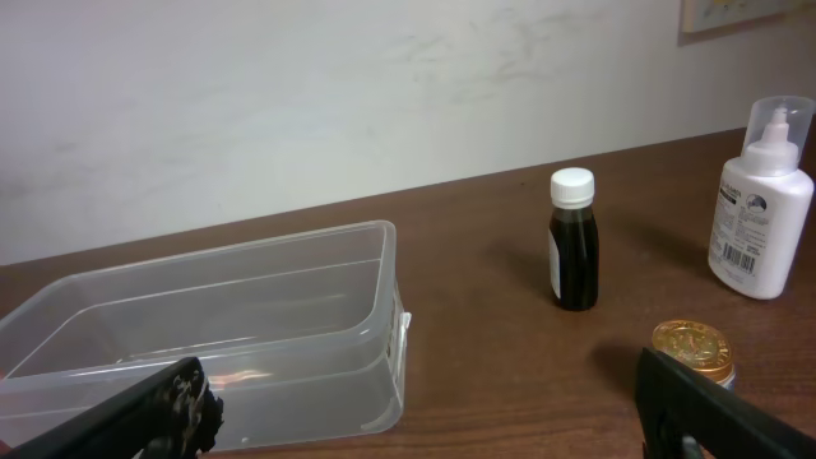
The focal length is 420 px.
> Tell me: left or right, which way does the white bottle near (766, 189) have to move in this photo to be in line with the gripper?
left
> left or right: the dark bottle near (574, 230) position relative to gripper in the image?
right
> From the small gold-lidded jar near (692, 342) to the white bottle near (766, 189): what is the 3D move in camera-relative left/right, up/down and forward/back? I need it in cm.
right by 7.7 cm, up by 8.9 cm, forward by 4.1 cm
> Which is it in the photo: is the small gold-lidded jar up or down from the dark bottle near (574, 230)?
down
